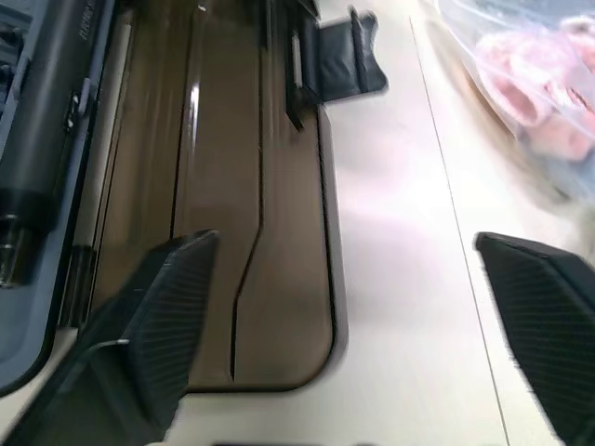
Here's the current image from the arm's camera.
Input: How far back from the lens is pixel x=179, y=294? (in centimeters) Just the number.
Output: 7.5
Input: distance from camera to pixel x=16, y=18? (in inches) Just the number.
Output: 5.9
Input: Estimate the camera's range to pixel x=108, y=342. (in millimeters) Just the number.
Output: 58
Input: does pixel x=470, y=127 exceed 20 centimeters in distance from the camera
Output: yes
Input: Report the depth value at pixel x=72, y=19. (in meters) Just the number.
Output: 0.158
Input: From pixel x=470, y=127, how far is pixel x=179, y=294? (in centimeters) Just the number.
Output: 30.6
